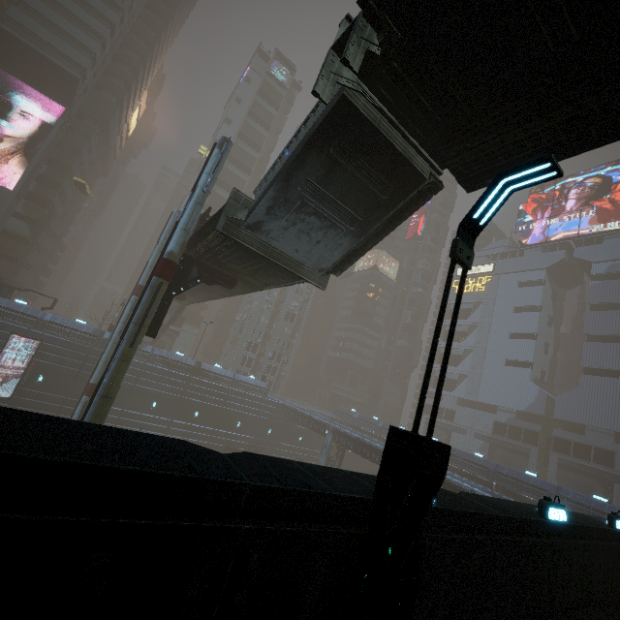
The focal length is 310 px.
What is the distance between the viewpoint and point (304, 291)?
230 feet

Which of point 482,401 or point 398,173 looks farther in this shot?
point 482,401

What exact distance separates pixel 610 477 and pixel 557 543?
58938 millimetres

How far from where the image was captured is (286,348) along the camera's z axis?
68.9 meters

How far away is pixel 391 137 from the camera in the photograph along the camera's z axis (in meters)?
10.1

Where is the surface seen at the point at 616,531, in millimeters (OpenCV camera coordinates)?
(10377, 7492, 10492)

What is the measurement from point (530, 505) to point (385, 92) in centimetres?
1314

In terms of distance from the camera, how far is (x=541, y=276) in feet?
216

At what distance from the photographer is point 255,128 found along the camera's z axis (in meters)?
67.6

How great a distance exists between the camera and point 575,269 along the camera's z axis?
6712 cm

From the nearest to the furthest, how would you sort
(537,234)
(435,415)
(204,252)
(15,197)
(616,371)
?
(435,415), (204,252), (15,197), (616,371), (537,234)

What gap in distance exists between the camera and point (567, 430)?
55938 millimetres

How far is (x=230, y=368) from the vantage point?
209 ft

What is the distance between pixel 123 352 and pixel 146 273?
50.4 ft

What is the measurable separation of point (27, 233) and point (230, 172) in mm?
35585

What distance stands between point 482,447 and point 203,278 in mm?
66152

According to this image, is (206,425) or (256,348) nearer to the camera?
(206,425)

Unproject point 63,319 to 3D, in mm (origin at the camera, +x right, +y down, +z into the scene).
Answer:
(-28557, 1066, 35906)

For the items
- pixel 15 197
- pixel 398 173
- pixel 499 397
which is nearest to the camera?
pixel 398 173

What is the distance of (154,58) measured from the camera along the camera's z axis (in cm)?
5803

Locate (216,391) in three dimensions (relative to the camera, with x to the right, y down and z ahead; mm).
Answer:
(-13401, 11734, 44438)

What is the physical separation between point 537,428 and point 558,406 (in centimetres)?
539

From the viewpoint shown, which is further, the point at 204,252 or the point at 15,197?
the point at 15,197
